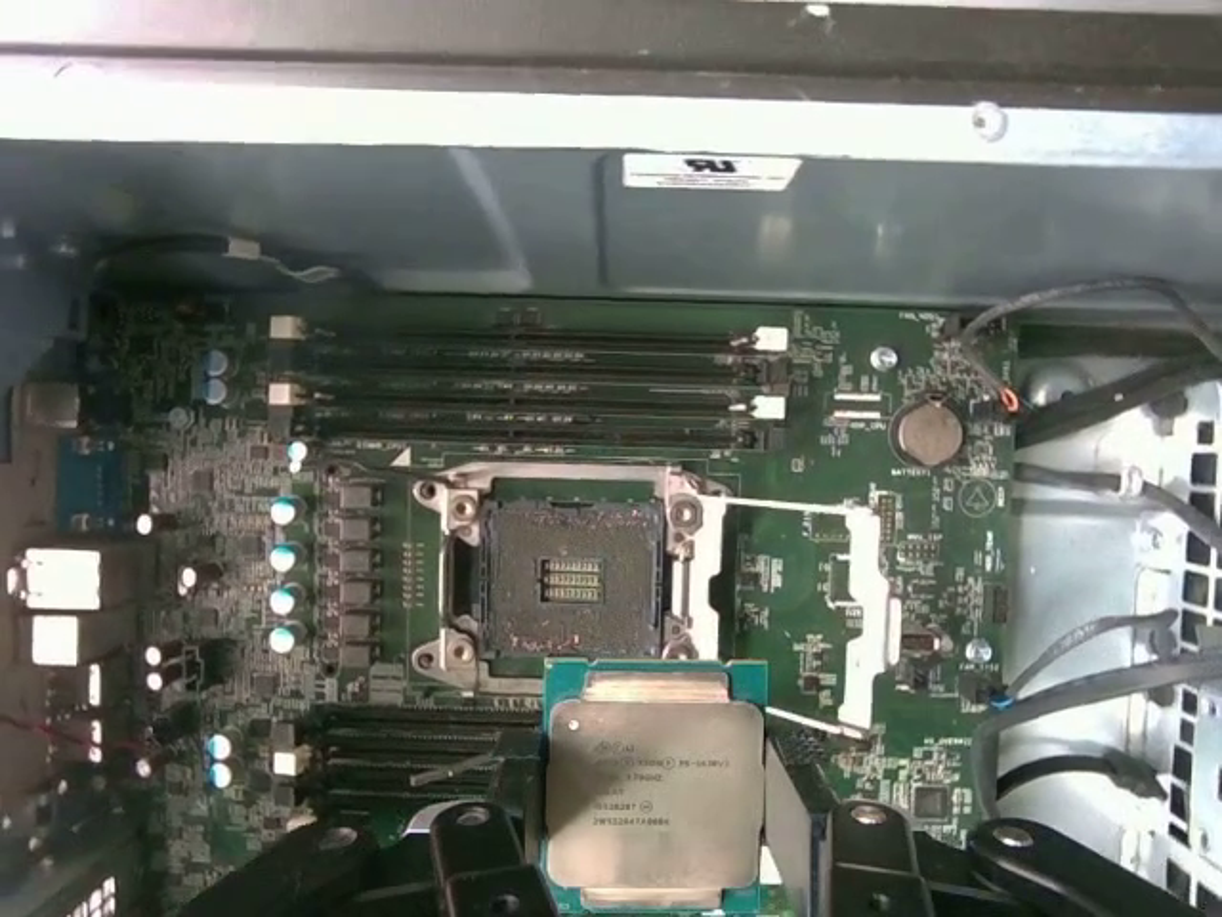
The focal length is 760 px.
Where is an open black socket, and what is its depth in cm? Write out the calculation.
Position in the image: (568, 575)
Endpoints: (455, 578), (661, 578)
Apparent size = 661 - 455 = 206 px
Real size: about 6.7 cm
Distance = focal length * real size / apparent size = 760 * 6.7 / 206 = 24.7 cm
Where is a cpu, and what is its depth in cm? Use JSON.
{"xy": [653, 791], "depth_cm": 14.6}
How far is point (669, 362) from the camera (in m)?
0.244
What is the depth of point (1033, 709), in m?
0.213
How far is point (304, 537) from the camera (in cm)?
24.8
